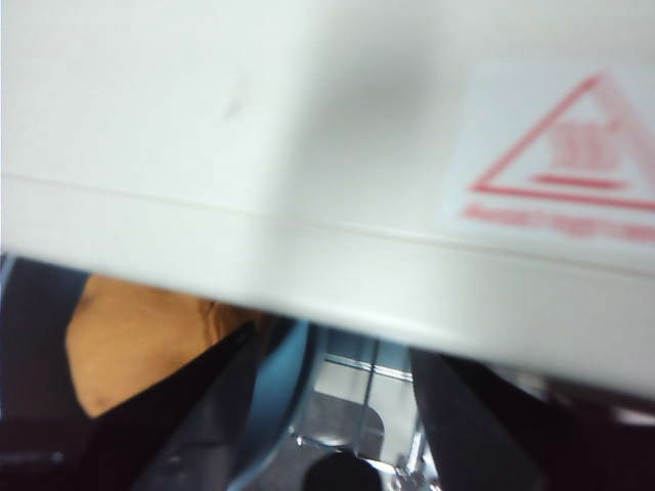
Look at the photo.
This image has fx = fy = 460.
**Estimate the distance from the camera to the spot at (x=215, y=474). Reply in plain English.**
The camera is separated from the spot at (x=215, y=474) by 3.8in.

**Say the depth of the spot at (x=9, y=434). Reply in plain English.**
In camera coordinates, the spot at (x=9, y=434) has a depth of 2.2in.

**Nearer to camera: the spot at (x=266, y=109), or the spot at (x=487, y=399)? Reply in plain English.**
Checking the spot at (x=266, y=109) against the spot at (x=487, y=399), the one with less depth is the spot at (x=266, y=109).

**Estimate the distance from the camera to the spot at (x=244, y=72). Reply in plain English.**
From the look of it, the spot at (x=244, y=72) is 2.7in from the camera.

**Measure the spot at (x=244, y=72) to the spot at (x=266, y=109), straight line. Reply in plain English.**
distance from the spot at (x=244, y=72) to the spot at (x=266, y=109) is roughly 0.3in

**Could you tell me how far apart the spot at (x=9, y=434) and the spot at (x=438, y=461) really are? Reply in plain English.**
A string stretched from the spot at (x=9, y=434) to the spot at (x=438, y=461) would measure 3.4in.

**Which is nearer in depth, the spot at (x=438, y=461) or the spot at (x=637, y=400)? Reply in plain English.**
From the camera's viewpoint, the closer of the spot at (x=438, y=461) and the spot at (x=637, y=400) is the spot at (x=637, y=400).

